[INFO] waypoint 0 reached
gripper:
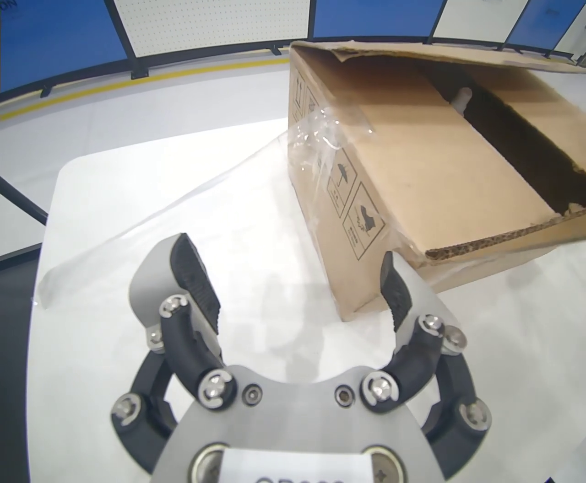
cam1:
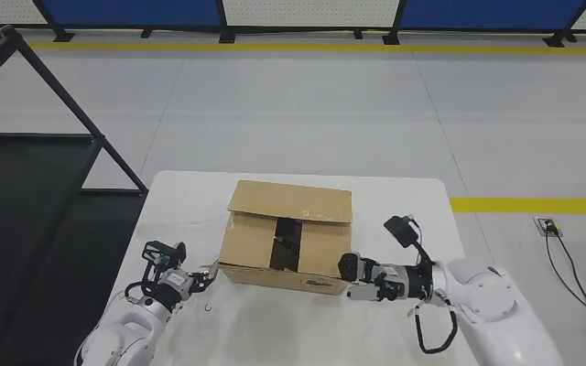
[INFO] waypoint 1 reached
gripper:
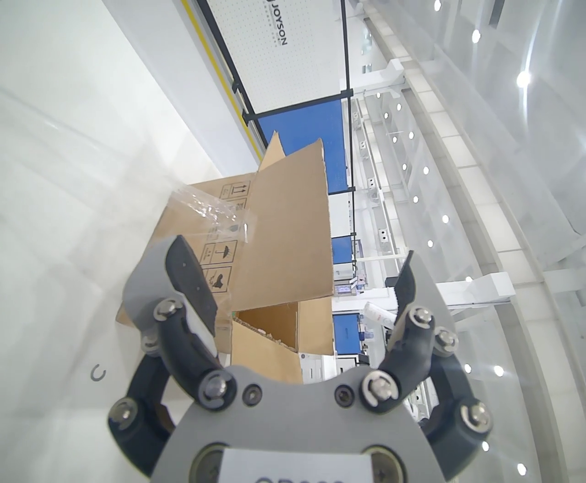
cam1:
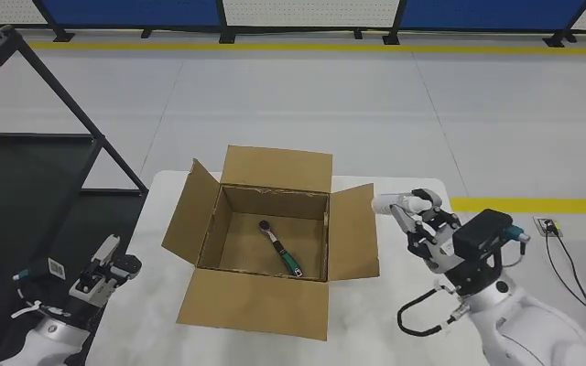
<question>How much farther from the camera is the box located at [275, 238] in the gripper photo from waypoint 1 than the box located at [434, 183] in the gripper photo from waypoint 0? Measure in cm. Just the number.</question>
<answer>13.1</answer>
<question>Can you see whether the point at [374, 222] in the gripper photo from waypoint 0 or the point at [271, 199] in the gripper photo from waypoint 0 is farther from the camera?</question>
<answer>point at [271, 199] in the gripper photo from waypoint 0</answer>
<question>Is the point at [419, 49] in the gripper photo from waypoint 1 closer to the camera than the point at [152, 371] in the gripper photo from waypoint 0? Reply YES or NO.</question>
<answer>NO.</answer>
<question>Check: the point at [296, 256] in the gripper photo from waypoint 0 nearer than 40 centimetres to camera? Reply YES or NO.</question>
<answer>YES.</answer>
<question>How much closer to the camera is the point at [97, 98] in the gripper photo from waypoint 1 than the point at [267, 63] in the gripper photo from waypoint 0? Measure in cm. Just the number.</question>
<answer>154.9</answer>
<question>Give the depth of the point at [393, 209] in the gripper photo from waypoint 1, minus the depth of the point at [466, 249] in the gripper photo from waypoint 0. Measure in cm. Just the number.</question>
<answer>688.3</answer>
